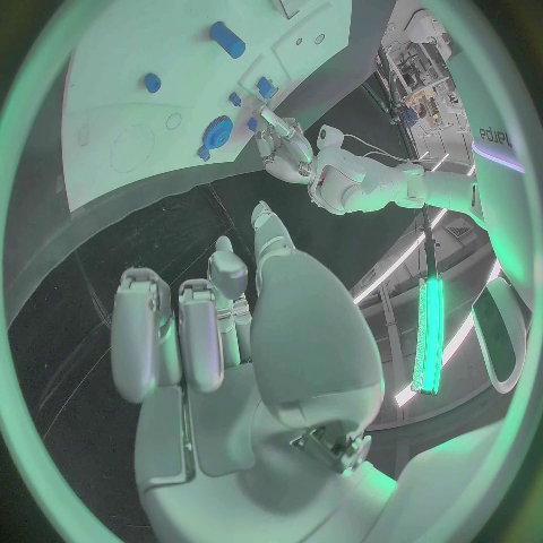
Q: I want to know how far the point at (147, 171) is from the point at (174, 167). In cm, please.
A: roughly 6.4 centimeters
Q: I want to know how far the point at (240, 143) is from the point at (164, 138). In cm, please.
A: roughly 23.2 centimeters
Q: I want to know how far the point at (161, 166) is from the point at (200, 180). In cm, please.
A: roughly 16.7 centimeters
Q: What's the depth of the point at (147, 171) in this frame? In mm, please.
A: roughly 178 millimeters
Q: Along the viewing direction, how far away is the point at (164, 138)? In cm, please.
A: roughly 15.7 centimeters
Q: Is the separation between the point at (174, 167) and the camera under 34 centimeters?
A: yes
